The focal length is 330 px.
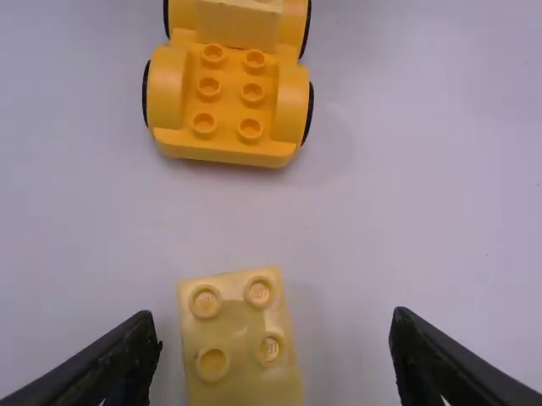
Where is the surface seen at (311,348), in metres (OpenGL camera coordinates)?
(0.014, -0.050, -0.116)

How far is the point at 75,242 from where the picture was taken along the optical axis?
0.383ft

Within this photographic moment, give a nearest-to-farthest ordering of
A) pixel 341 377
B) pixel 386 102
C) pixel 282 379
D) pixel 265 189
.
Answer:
pixel 282 379
pixel 341 377
pixel 265 189
pixel 386 102

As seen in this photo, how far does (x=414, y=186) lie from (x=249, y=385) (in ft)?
0.35

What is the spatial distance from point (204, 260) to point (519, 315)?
128mm

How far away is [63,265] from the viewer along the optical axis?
114 mm

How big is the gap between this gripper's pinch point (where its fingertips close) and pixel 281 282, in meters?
0.01

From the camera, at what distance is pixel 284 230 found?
0.429 feet

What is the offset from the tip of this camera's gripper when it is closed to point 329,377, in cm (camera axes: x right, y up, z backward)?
(1.9, -2.4, -1.9)

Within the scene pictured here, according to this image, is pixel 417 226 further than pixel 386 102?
No

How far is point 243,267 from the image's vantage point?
0.12 meters

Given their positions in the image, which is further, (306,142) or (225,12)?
(306,142)

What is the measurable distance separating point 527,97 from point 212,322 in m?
0.20

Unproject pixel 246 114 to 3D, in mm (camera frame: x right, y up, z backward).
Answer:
(-10, 34, -122)

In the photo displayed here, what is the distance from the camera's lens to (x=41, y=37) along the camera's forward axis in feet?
0.48

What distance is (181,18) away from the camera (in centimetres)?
13.0

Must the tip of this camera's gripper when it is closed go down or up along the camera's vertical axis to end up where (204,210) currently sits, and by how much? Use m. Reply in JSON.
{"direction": "up", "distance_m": 0.034}

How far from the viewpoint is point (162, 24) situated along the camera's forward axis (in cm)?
15.9

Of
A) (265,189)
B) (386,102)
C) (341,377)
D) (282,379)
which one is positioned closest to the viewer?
(282,379)

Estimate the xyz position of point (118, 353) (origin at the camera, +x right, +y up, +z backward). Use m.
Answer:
(-0.034, -0.032, -0.073)

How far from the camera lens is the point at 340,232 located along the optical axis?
0.440ft

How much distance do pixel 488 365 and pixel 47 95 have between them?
17.1 cm

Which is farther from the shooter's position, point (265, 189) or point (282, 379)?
point (265, 189)

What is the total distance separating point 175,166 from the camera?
0.437ft

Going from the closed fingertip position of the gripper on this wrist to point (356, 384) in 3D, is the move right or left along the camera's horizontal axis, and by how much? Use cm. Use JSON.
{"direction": "right", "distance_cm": 2.8}

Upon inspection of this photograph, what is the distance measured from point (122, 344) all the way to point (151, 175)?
72 millimetres
